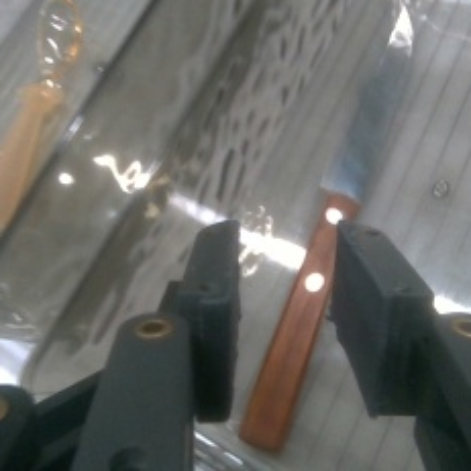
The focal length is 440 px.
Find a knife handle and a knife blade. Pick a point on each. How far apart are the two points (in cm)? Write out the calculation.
Knife handle: at (268, 416), depth ≈ 16.0 cm
Knife blade: at (345, 180), depth ≈ 18.5 cm
Difference across the image ≈ 9.5 cm
Depth difference = 18.5 − 16.0 = 2.5 cm
Total distance = √(difference across the image² + depth difference²) = √(9.5² + 2.5²) = 9.8 cm
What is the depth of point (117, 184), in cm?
16.4
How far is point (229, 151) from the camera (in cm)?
16.3
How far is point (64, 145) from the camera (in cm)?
13.3
